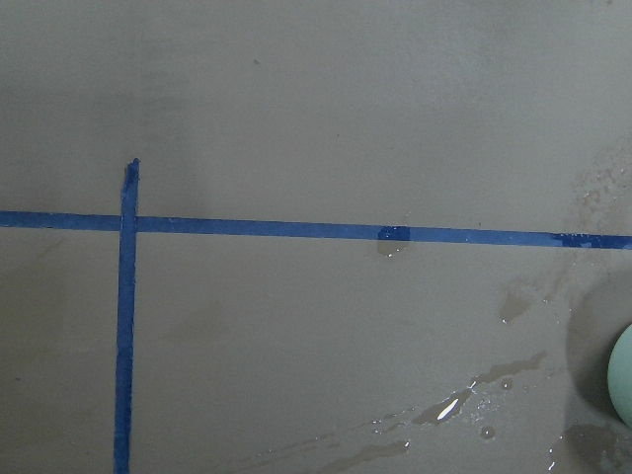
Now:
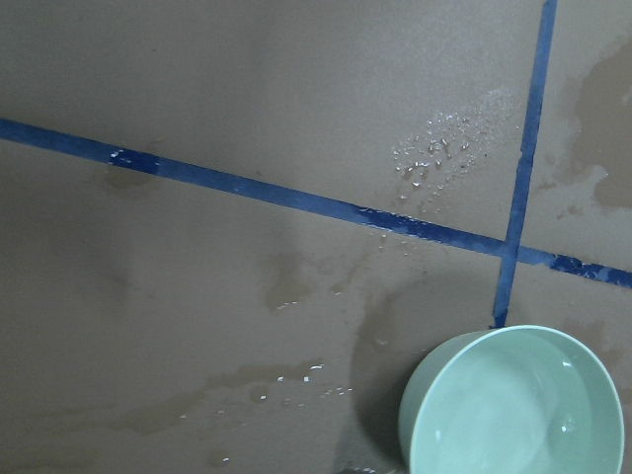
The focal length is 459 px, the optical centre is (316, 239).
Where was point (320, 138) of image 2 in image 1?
[518, 188]
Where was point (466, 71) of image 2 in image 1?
[616, 110]
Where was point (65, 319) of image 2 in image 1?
[371, 355]
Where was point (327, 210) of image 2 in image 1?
[532, 241]
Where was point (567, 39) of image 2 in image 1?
out of view
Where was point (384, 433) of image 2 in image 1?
[596, 396]
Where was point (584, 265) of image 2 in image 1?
out of view
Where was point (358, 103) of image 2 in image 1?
[541, 154]
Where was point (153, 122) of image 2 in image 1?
[401, 203]
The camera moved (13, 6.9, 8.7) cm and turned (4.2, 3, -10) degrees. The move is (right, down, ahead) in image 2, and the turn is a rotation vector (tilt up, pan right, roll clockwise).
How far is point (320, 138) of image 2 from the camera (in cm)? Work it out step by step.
Match in image 1: (518, 188)
Lens distortion: small
With the camera's turn undone = (518, 188) rotated by (-4.2, -3, 10) degrees = (492, 255)
Disparity in x = 492 - 320 = 172 px
Pixels from centre = 492 - 316 = 176 px
Depth = (focal length × move right - pixels from centre × move ahead) / disparity = (459 × 13 - 176 × 8.7) / 172 = (5967 - 1531.2) / 172 = 4435.8 / 172 = 25.8 cm
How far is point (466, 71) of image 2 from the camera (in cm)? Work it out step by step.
Match in image 1: (616, 110)
Lens distortion: small
With the camera's turn undone = (616, 110) rotated by (-4.2, -3, 10) degrees = (593, 198)
Disparity in x = 593 - 466 = 127 px
Pixels from centre = 593 - 316 = 277 px
Depth = (focal length × move right - pixels from centre × move ahead) / disparity = (459 × 13 - 277 × 8.7) / 127 = (5967 - 2409.9) / 127 = 3557.1 / 127 = 28.0 cm
